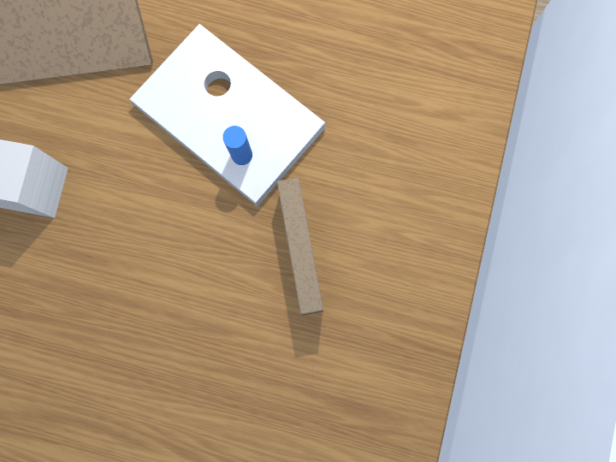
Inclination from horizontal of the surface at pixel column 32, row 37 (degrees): 43
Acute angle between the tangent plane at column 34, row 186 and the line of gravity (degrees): 0
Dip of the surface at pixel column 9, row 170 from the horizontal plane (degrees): 0
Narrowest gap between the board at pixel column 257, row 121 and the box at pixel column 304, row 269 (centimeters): 0.8
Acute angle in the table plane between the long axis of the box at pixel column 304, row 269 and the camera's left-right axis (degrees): 80
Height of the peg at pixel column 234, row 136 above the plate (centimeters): 4.8
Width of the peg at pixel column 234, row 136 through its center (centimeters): 1.9
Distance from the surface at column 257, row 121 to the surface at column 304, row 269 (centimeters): 14.5
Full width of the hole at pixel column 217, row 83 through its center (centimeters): 2.4
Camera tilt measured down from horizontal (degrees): 80
